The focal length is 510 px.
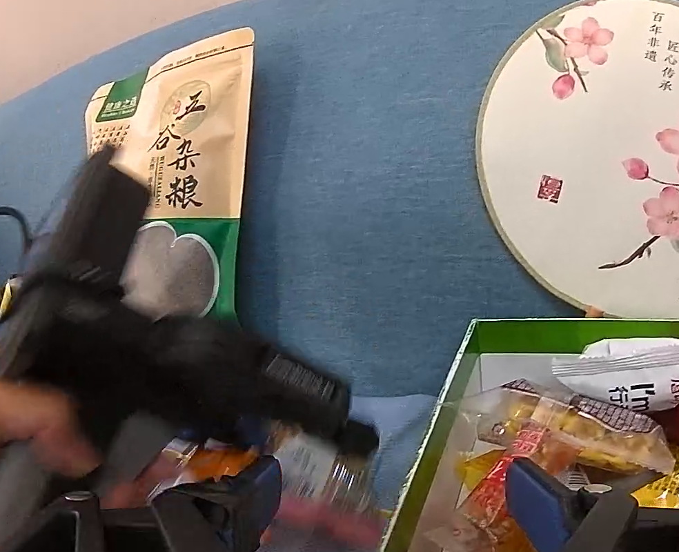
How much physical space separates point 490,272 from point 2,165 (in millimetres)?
609

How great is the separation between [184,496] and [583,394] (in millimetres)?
191

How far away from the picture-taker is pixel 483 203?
0.315 m

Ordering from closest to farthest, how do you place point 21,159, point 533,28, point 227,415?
point 227,415 < point 533,28 < point 21,159

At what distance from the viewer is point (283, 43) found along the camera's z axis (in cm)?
38.5

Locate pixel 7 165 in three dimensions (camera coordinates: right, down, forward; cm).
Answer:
(-42.8, -15.4, 55.3)

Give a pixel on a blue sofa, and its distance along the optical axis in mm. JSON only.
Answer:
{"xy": [379, 181], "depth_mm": 347}

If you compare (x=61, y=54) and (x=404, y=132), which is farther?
(x=61, y=54)

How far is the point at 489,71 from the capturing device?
0.314 metres

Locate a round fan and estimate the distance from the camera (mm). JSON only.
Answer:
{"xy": [642, 154], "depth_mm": 253}

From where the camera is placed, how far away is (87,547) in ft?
0.216

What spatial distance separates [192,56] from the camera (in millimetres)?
371

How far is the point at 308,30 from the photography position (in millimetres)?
377

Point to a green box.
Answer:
(669, 328)

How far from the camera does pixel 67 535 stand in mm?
73

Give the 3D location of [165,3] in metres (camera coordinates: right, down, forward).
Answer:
(-0.198, -0.306, 0.494)

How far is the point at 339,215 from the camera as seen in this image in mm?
361

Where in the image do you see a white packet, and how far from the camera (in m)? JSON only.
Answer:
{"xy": [635, 364], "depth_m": 0.203}

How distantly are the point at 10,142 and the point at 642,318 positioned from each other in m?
0.703

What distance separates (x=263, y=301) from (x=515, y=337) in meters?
0.192

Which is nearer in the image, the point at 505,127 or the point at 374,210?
the point at 505,127
